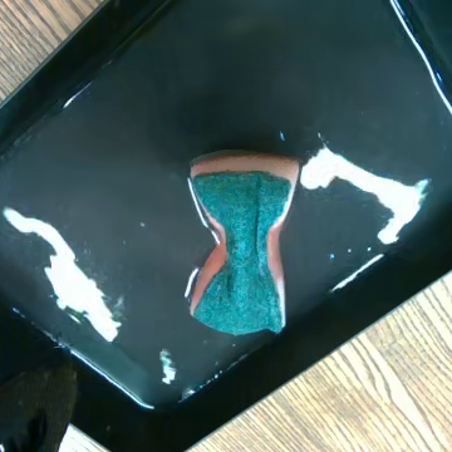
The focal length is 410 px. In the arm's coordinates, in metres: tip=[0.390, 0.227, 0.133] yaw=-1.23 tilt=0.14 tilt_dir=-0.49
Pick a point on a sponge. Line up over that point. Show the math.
Sponge: pixel (242, 181)
Where the gripper would land: (250, 221)
Gap right in the picture: about -0.003 m
Gap up in the picture: about 0.019 m
Picture right, in the arm's axes = (cos(yaw), sin(yaw)) = (cos(-1.23), sin(-1.23)) = (0.334, -0.942)
Picture up, in the arm's axes = (-sin(yaw), cos(yaw)) = (0.942, 0.334)
Move = gap right * picture right + gap up * picture up = -0.003 * (0.334, -0.942) + 0.019 * (0.942, 0.334) = (0.017, 0.009) m
Target = tip + move = (0.390, 0.227) + (0.017, 0.009) = (0.407, 0.236) m
Length of the move = sqrt(0.017^2 + 0.009^2) = 0.019 m
Lined up before moving (within 0.02 m)? 0.019 < 0.02, so yes
